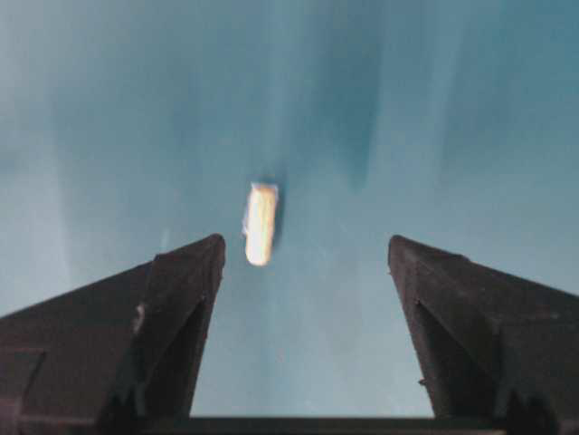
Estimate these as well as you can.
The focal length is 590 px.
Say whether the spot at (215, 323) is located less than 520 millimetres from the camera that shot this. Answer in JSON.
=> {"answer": true}
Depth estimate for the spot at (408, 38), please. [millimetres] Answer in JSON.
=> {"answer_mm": 172}
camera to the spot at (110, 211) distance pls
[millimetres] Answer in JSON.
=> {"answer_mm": 194}
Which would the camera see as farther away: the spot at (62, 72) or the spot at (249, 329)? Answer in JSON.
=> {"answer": "spot at (249, 329)"}
